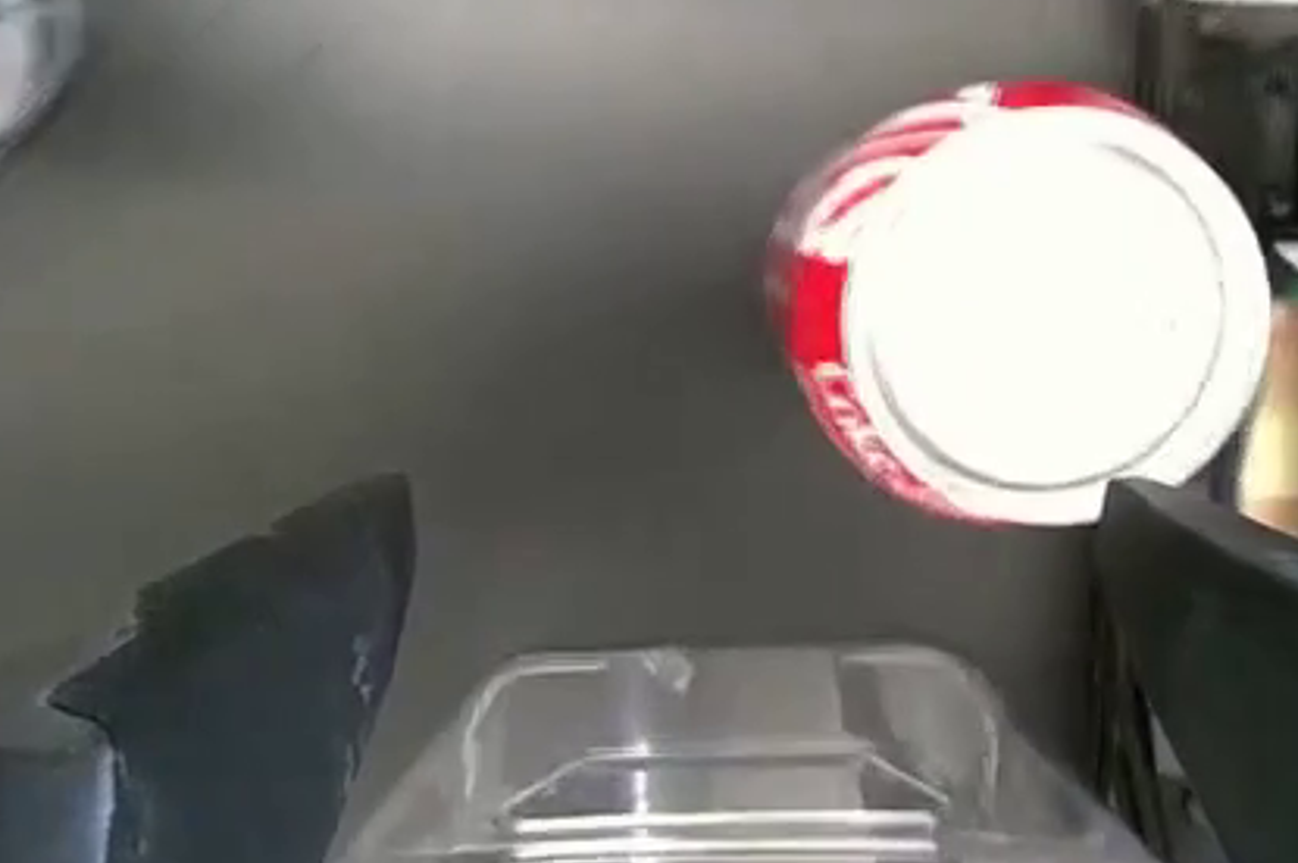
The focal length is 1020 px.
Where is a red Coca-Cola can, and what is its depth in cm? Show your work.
Pixel: (1018, 295)
Edges: (807, 397), (1241, 209)
Size in pixels = sqrt((1241 - 807)^2 + (397 - 209)^2) = 473 px
Actual size ≈ 6.2 cm
Depth = focal length * actual size / size in pixels = 1020 * 6.2 / 473 = 13.4 cm
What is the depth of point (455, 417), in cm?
27.2
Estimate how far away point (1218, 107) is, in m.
0.203
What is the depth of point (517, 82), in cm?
25.7
